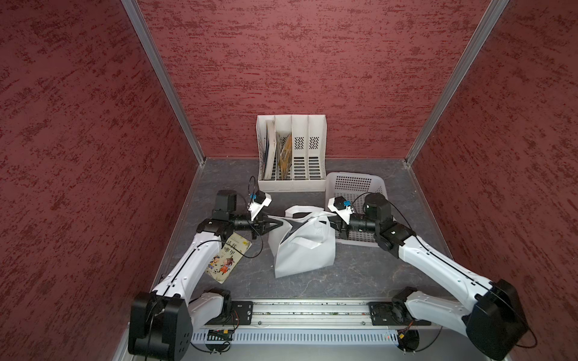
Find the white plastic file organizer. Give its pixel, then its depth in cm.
(291, 149), 103.8 cm
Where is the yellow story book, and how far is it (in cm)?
(284, 144), 97.0 cm
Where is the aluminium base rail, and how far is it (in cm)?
(287, 315), 76.6 cm
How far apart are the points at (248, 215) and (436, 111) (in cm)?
95.6
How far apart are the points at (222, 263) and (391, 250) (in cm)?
62.3
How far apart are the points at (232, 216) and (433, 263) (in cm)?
54.6
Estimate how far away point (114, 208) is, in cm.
67.1
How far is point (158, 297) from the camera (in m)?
0.419
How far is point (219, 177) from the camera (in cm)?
114.8
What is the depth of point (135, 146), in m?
0.761
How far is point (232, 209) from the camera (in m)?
0.663
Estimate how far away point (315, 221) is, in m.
0.731
